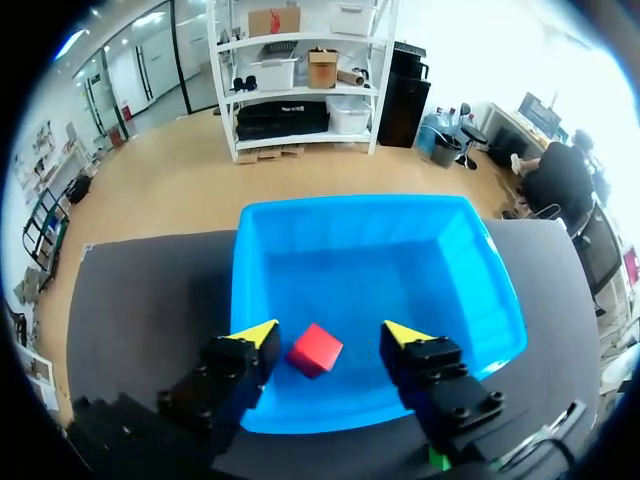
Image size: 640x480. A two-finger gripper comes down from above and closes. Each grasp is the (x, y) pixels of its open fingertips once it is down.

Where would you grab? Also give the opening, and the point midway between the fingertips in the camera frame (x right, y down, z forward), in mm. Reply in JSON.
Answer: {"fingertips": [[289, 334], [338, 376]], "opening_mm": 54, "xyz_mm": [-13, 91, 154]}

